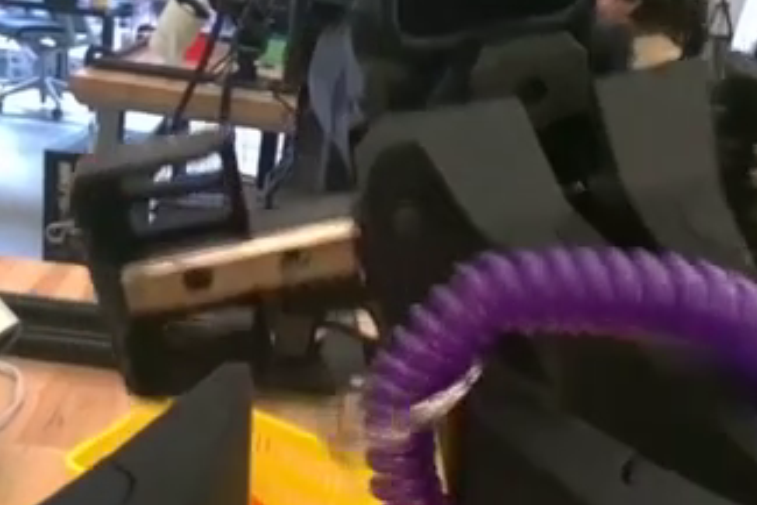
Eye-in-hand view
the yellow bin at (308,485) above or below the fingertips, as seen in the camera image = below
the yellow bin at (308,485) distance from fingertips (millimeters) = 362
